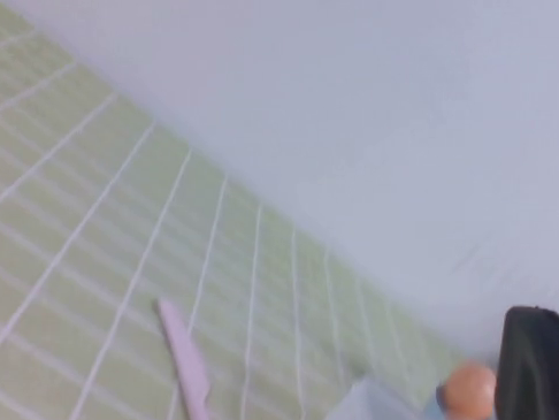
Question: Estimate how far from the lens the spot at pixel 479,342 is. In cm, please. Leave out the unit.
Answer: 88.0

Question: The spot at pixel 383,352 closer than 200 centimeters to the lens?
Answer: yep

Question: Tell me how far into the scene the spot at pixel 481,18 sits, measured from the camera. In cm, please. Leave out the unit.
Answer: 72.6

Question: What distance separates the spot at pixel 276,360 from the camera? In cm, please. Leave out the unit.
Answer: 52.7

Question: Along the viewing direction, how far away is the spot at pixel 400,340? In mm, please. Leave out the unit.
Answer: 762

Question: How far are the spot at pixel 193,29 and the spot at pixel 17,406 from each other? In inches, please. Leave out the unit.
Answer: 19.7

